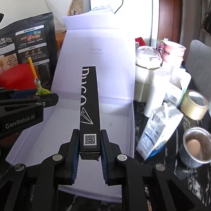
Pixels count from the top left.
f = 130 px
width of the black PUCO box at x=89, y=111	18 millimetres
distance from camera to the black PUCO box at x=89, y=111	122 millimetres
